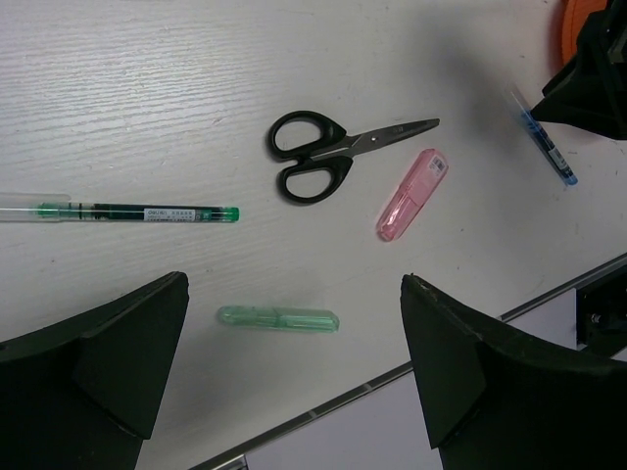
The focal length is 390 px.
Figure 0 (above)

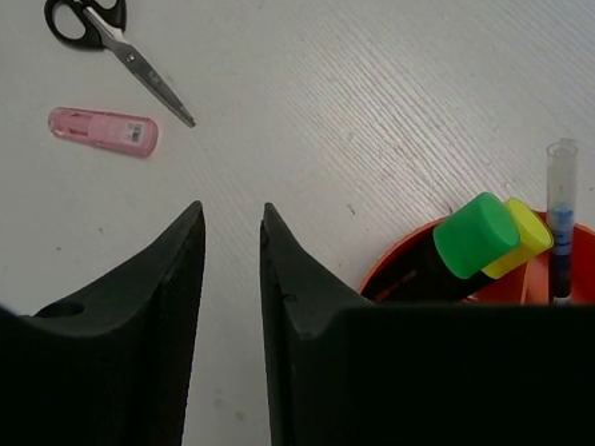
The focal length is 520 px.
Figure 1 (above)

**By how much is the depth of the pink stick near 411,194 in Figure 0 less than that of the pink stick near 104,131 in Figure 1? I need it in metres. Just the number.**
0.065

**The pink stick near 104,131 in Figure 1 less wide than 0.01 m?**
No.

